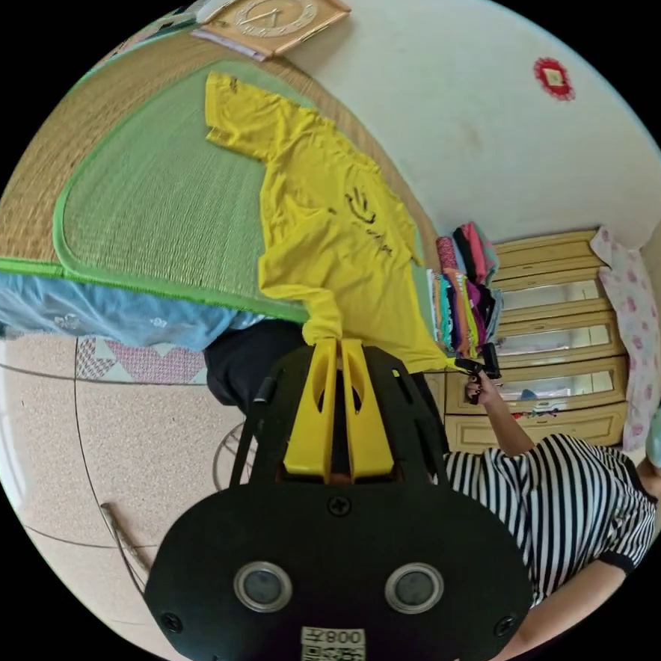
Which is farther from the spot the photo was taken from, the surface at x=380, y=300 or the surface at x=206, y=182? The surface at x=380, y=300
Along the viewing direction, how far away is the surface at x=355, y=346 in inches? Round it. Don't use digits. Four inches
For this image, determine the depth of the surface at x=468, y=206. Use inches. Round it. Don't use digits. Thirty-nine inches
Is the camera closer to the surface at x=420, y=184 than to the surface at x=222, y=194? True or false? False
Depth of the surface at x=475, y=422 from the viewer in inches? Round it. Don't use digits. Forty-five inches
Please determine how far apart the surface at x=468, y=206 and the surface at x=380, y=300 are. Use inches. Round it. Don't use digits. Forty-four inches
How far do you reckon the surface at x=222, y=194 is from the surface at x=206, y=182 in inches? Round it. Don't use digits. One inch
